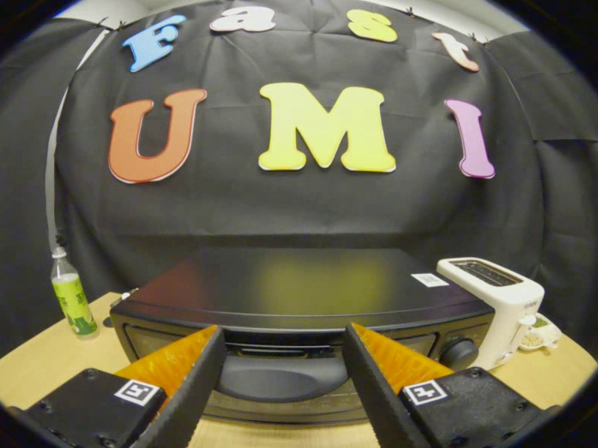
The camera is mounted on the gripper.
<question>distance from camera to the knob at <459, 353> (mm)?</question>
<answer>129 millimeters or so.</answer>
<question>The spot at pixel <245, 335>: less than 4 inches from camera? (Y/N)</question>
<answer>N.</answer>
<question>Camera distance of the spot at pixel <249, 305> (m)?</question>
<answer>Approximately 0.170 meters.</answer>
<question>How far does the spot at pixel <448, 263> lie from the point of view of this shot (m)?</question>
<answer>Maybe 0.357 meters.</answer>
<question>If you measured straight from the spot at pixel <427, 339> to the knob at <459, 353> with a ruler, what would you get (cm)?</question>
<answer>Straight line: 3.9 centimeters.</answer>
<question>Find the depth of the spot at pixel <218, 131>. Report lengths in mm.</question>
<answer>Roughly 523 millimeters.</answer>
